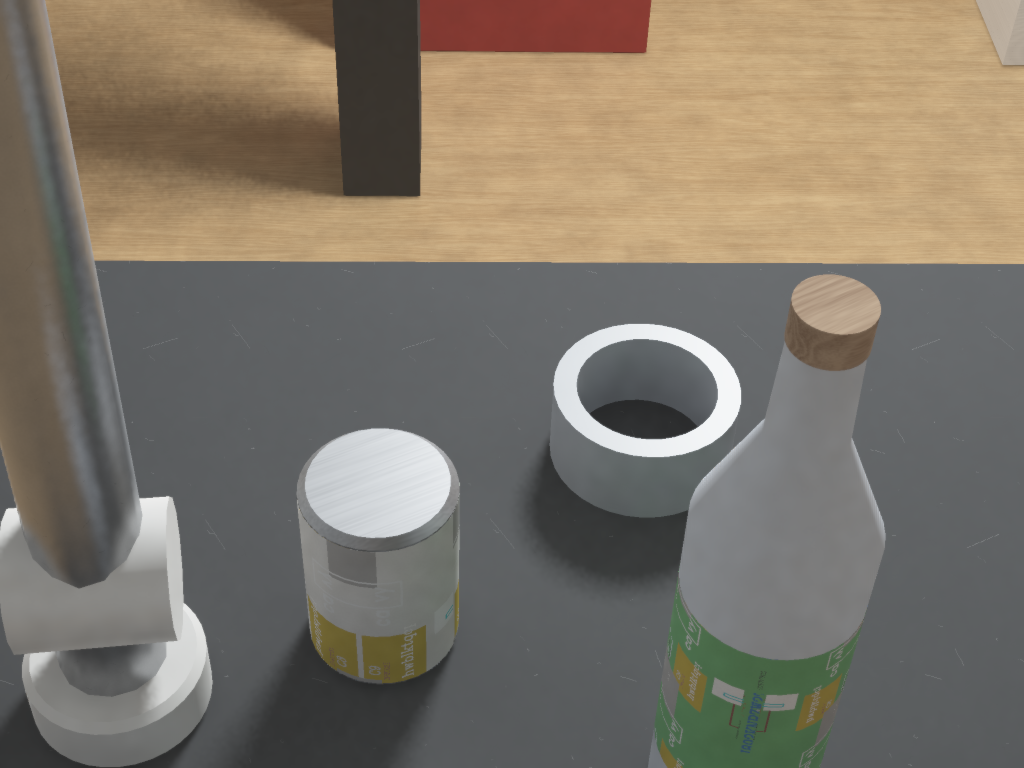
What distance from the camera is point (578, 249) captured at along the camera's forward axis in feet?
7.004

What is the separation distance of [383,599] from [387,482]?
0.053 meters

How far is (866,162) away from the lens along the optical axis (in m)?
2.283

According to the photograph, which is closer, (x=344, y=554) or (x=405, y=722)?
(x=344, y=554)

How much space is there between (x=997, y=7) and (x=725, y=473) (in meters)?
2.061

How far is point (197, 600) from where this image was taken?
0.832 m

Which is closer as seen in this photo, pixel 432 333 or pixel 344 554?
pixel 344 554

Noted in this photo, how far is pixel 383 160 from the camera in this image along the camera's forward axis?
2.154 metres

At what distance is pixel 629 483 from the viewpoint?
861 mm

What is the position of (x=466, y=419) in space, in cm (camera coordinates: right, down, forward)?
(-2.6, 2.0, 92.6)

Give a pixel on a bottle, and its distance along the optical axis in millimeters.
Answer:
(778, 558), 602 millimeters

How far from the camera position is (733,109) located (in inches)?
93.03

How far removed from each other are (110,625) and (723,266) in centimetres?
47.8

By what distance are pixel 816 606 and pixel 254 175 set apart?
1.719m

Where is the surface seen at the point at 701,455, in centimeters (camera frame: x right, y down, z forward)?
(9.9, 3.7, 85.5)

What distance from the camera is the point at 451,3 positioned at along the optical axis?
238.5 cm

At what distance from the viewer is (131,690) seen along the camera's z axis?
751mm

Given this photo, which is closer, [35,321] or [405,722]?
[35,321]
